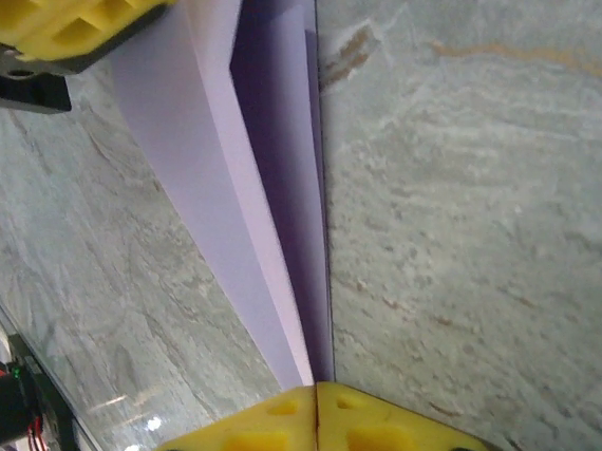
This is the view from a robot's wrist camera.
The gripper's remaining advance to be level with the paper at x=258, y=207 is 1.0 in.
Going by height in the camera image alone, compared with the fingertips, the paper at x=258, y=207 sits higher.
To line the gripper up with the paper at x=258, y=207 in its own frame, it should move 0.6 in to the left and 1.5 in up.
